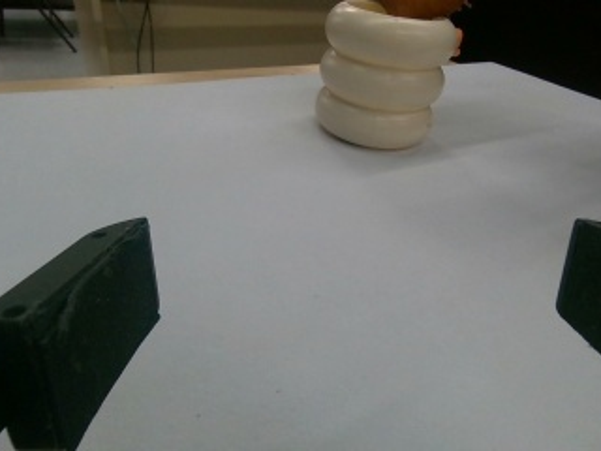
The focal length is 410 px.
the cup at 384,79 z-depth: 0.302m
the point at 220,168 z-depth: 0.291m
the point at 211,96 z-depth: 0.398m
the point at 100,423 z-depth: 0.141m
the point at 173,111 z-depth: 0.361m
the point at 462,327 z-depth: 0.192m
